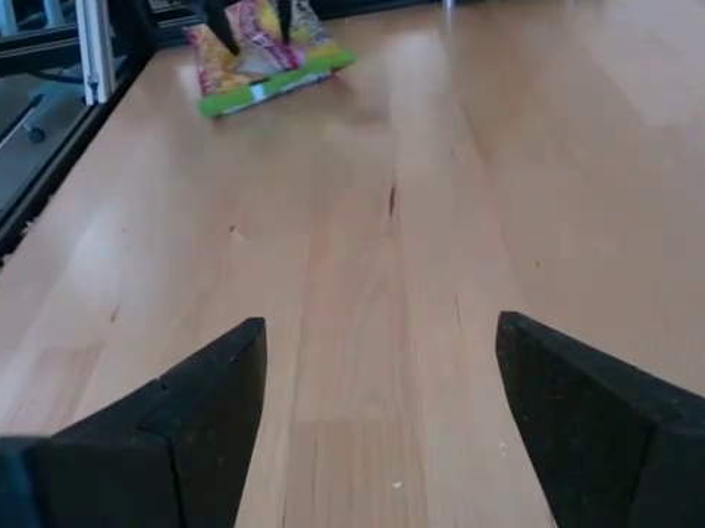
Between point column 203, row 34 and point column 670, row 320, the object deeper in the scene is point column 203, row 34.
Judging by eye, point column 15, row 173 is 76.8 inches from the camera.
From the lens, point column 178, row 324 is about 8.6 inches away.
Straight-line distance, point column 670, row 320 to point column 58, row 201: 13.4 inches.
